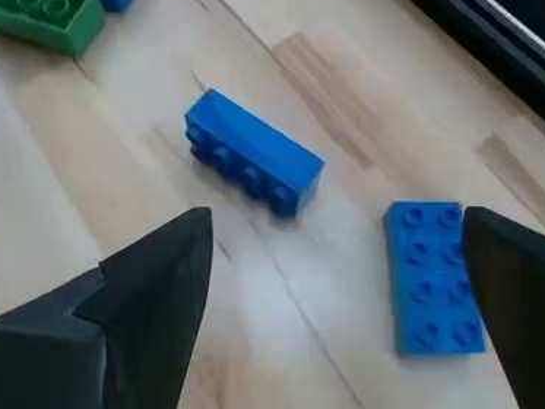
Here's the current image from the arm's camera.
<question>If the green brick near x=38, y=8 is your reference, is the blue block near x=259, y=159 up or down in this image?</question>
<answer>down</answer>
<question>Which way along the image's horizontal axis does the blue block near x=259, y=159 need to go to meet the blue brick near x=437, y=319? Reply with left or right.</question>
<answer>right</answer>
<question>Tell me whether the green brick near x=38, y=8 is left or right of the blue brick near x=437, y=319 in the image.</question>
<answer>left</answer>
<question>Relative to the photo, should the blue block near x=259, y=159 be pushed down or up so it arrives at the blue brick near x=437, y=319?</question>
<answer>down</answer>
